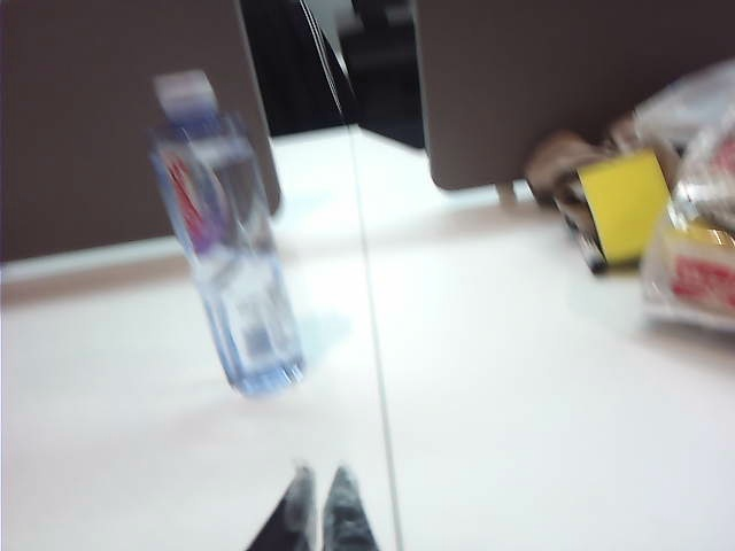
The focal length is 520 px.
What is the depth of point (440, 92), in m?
0.64
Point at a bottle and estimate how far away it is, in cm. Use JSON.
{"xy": [230, 253], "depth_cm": 34.7}
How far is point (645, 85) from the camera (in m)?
0.62
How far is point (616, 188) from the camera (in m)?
0.50
